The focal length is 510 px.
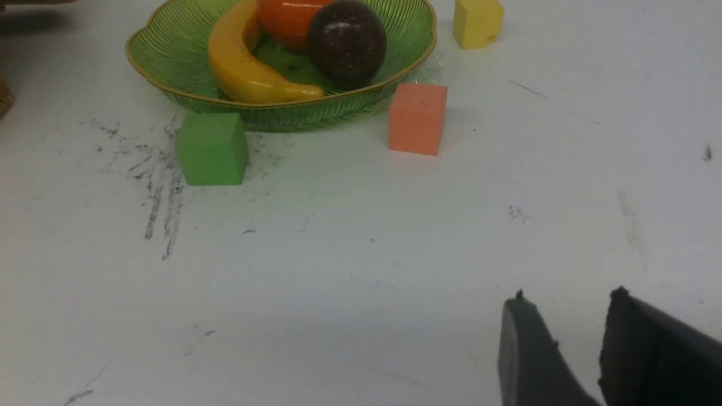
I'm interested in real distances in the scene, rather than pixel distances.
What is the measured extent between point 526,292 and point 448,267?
43 millimetres

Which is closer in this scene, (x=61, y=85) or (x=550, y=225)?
(x=550, y=225)

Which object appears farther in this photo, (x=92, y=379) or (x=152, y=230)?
(x=152, y=230)

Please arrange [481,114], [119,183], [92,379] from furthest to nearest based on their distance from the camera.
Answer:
[481,114]
[119,183]
[92,379]

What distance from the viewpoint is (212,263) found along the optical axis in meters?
0.288

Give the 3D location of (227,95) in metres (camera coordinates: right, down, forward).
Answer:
(-0.110, -0.090, 0.392)

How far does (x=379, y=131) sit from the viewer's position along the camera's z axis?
14.84 inches

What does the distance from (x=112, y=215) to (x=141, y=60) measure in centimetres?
13.9

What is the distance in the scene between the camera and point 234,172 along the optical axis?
329 millimetres

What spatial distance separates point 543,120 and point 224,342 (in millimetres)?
273

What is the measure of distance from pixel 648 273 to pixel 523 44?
0.268 metres

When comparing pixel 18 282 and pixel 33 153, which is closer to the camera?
pixel 18 282

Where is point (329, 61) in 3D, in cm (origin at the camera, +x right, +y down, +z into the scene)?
(-3.2, -11.4, 38.4)

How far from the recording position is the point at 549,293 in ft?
0.885

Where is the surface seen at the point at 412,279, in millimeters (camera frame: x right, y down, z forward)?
(22, 37, 278)

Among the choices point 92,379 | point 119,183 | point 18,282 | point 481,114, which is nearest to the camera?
point 92,379

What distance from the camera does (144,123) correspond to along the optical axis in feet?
1.275

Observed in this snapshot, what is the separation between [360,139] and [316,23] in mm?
95

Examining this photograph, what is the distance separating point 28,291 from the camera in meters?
0.276

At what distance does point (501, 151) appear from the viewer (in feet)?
1.170

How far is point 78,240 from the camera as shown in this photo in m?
0.302

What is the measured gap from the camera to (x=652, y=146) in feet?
1.175

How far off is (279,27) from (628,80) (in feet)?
0.960
